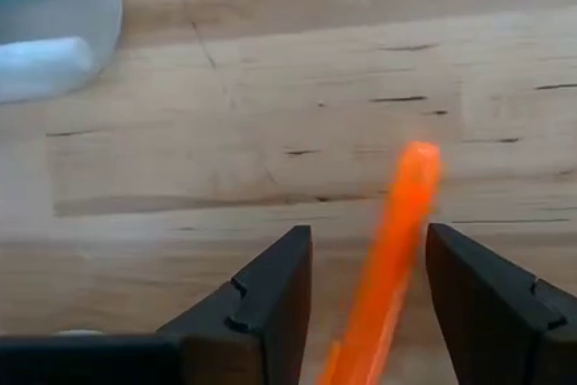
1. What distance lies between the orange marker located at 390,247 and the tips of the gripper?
0.007 metres
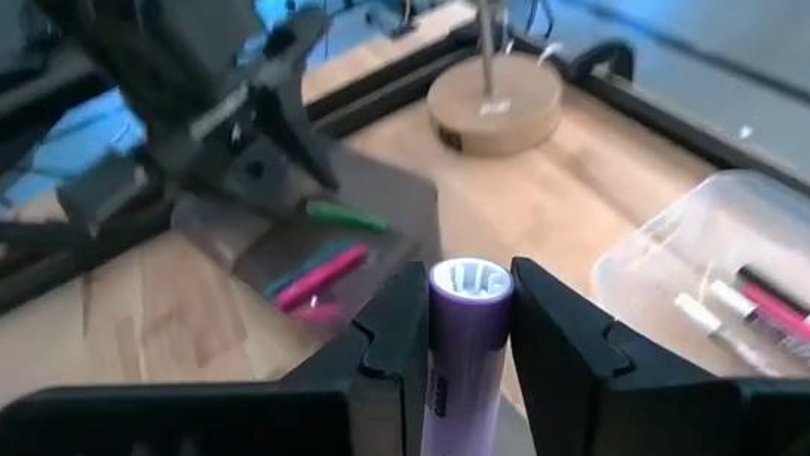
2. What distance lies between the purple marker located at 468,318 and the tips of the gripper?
0.020 metres
